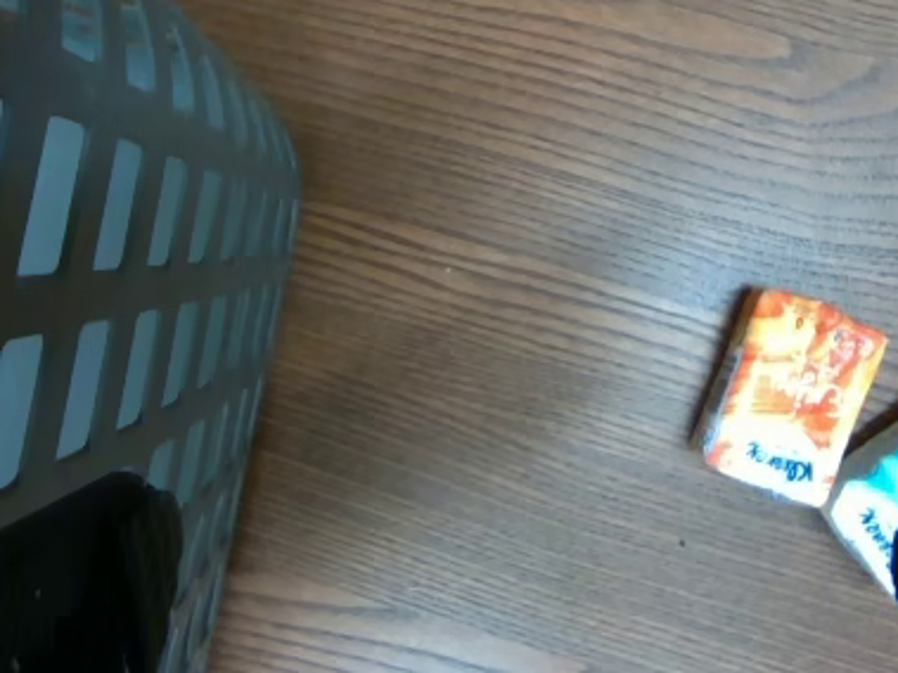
open gripper how much for the orange pack? Answer in inches. Reply in plain English. 2.2 in or so.
How long is the orange pack, as best you can tell? Answer in inches. Reply in plain English. 3.0 in end to end.
Estimate how far the black slotted basket at (29, 283) lies from the orange pack at (802, 354) in the physical scene. Answer in inches. Reply in plain English. I'd say 10.4 in.
